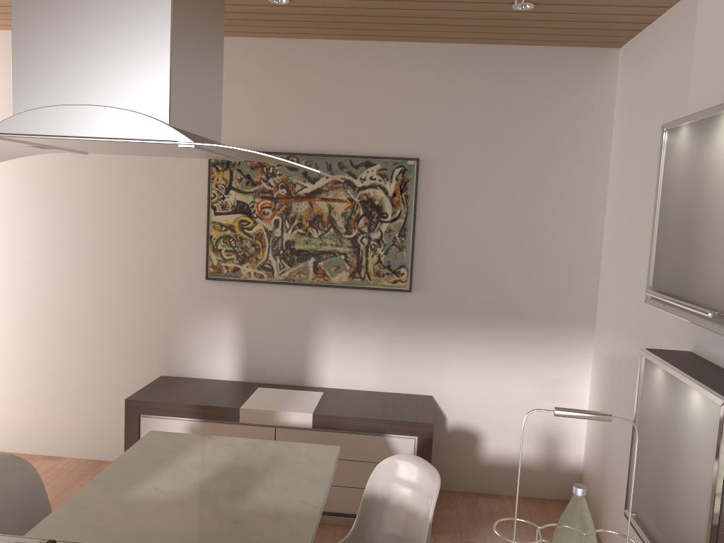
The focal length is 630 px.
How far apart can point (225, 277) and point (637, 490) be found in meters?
2.61

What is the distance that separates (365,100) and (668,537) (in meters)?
2.74

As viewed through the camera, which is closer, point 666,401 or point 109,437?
point 666,401

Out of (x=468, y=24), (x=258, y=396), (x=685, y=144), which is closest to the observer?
(x=685, y=144)

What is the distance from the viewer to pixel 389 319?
12.6 feet

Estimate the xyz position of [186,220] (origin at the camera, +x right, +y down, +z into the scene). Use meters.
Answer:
(-1.09, -0.32, 3.88)

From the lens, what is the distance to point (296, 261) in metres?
3.84

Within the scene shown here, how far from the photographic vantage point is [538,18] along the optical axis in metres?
3.10

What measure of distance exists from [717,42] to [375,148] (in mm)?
2005

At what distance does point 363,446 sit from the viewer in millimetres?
3371

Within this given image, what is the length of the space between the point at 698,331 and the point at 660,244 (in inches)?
12.9

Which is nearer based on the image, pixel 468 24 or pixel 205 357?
pixel 468 24

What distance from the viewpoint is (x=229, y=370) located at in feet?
13.0

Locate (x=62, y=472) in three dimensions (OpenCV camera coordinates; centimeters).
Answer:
(-185, 124, 388)

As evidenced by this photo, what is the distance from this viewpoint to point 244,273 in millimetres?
3871

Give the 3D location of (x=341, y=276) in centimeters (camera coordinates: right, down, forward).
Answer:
(-12, 3, 382)

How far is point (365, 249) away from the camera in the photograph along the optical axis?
12.4 feet

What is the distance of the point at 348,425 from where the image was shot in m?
3.37

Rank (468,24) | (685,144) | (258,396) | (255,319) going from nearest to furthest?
(685,144)
(468,24)
(258,396)
(255,319)

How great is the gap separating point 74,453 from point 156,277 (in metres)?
1.31

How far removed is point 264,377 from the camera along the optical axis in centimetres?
394

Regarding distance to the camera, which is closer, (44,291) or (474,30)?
(474,30)

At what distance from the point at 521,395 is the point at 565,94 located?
1799 millimetres
